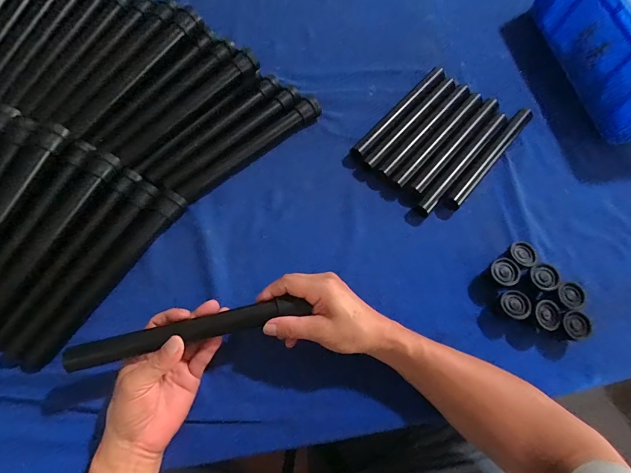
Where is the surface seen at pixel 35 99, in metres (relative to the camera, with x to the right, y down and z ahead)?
(-0.370, -0.181, 0.449)

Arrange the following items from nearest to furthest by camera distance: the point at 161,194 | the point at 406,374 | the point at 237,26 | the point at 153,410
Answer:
the point at 153,410
the point at 406,374
the point at 161,194
the point at 237,26

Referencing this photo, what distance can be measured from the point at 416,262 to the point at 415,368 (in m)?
0.149

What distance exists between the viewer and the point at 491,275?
436mm

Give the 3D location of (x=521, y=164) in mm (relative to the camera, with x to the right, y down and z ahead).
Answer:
(307, -107, 506)

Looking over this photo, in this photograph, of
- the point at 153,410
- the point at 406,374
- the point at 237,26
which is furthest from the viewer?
the point at 237,26

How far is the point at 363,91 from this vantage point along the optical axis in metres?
0.555

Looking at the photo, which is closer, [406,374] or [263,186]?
[406,374]

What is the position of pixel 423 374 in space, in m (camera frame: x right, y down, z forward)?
(0.115, 0.146, 0.359)

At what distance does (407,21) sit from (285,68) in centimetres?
23.6

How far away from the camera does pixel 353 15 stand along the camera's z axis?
612 mm

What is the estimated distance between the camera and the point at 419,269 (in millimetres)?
458

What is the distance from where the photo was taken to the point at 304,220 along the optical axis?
473 millimetres

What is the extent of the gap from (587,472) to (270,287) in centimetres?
33.5

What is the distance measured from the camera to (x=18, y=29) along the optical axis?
0.491 meters

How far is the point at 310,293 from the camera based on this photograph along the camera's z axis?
352 mm

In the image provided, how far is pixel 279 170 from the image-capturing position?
0.495 meters

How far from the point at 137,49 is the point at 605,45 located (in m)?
0.662

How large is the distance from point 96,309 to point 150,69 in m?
0.335

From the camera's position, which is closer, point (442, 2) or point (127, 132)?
point (127, 132)

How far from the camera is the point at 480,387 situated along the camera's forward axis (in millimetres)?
346

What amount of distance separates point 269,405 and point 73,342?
0.787 feet
